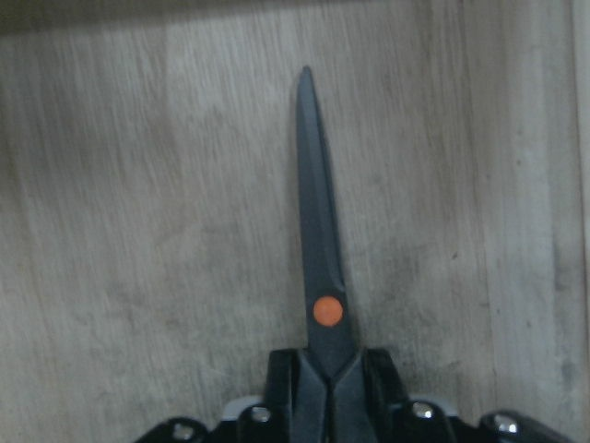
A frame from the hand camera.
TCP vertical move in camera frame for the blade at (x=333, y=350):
Up
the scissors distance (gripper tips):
0.6in
